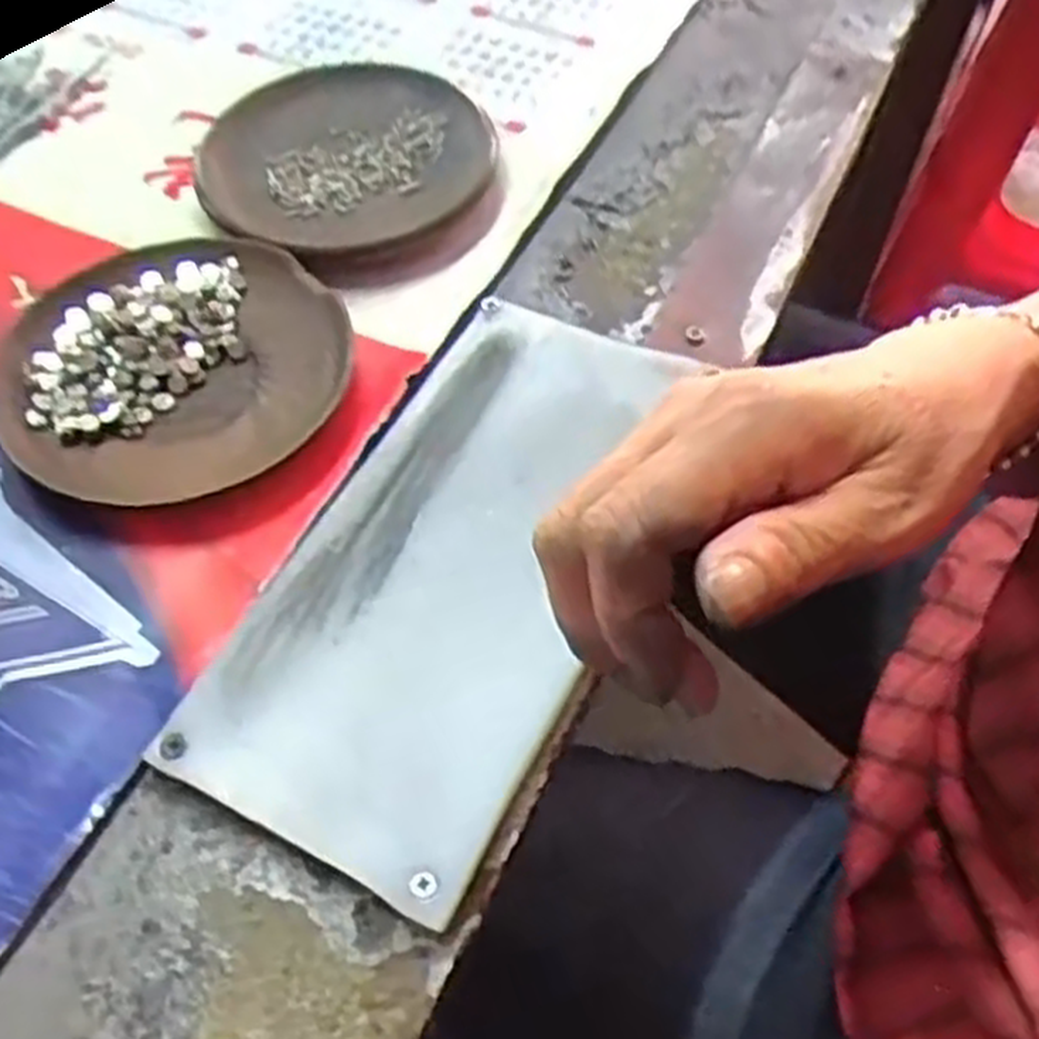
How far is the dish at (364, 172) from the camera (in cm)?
42.7
